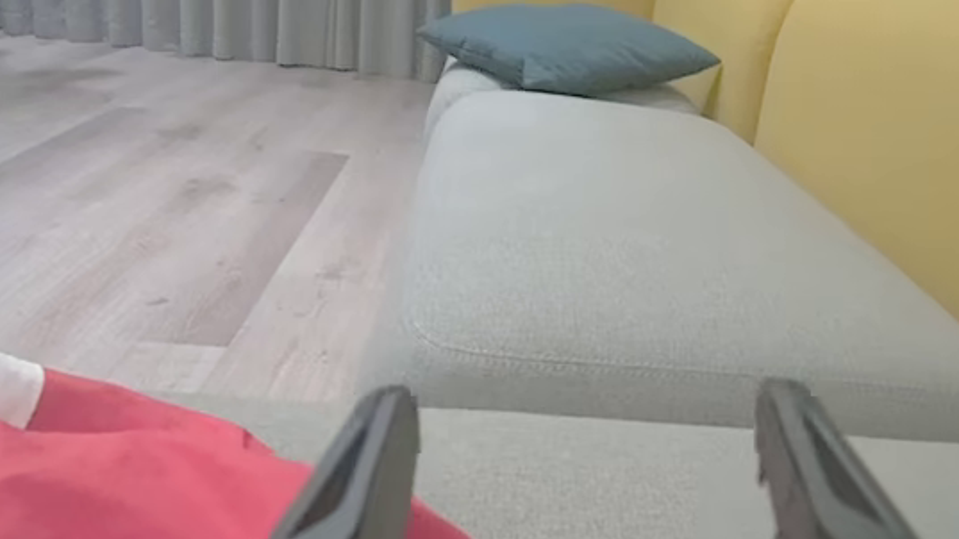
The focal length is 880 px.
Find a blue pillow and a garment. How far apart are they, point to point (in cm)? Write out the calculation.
Blue pillow: pixel (570, 49), depth ~ 171.3 cm
Garment: pixel (61, 522), depth ~ 25.4 cm
Offset across the image ~ 63.1 cm
Depth offset = 171.3 - 25.4 = 145.9 cm
Straight-line distance = sqrt(offset across the image**2 + depth offset**2) = sqrt(63.1**2 + 145.9**2) = 159.0 cm
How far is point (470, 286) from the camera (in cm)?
74.2
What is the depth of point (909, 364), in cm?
73.8
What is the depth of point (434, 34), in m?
1.883
